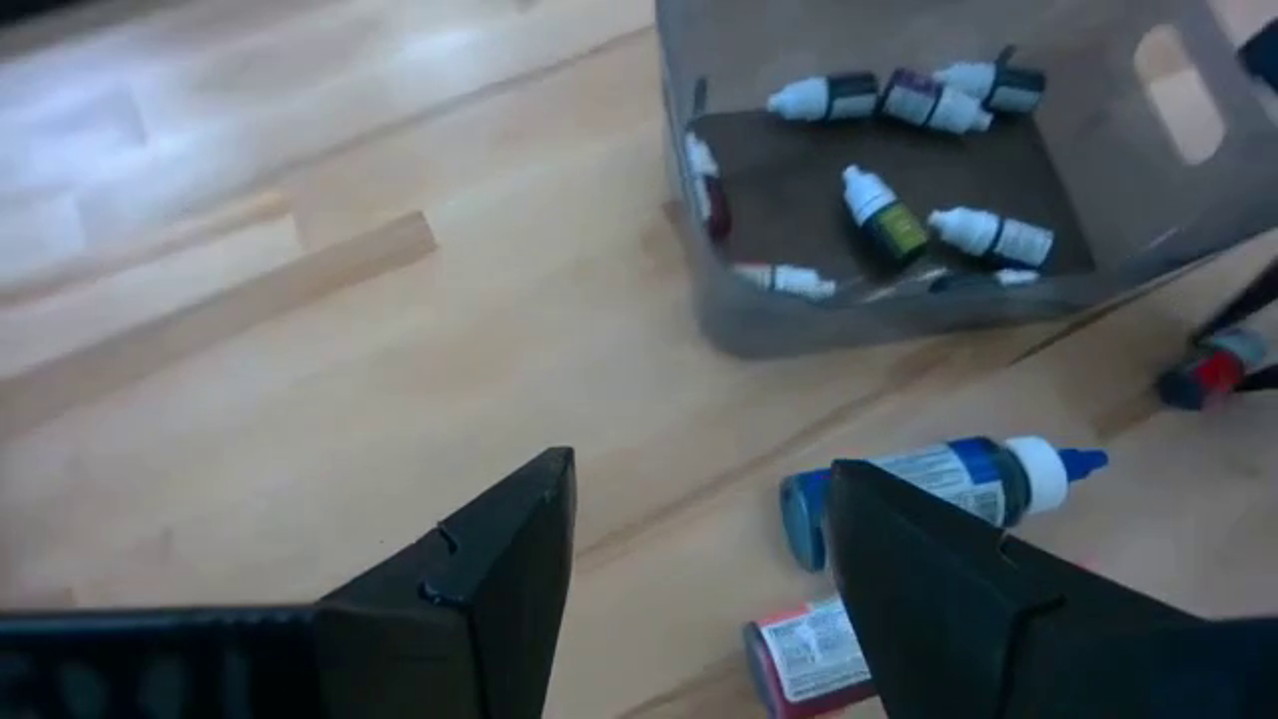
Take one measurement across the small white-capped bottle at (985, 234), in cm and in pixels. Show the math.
Actual span ≈ 4.7 cm
Opposite edges: (928, 220), (1048, 250)
Span in the image = √((1048 − 928)² + (250 − 220)²) = 124 px
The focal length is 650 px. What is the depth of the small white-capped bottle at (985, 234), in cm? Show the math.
Depth = focal length × actual span ÷ span in the image = 650 × 4.7 ÷ 124 = 24.6 cm
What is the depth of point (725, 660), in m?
0.227
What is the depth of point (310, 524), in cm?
24.0
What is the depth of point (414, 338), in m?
0.264
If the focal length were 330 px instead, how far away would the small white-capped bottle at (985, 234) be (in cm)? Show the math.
Depth = focal length × actual span ÷ span in the image = 330 × 4.7 ÷ 124 = 12.5 cm
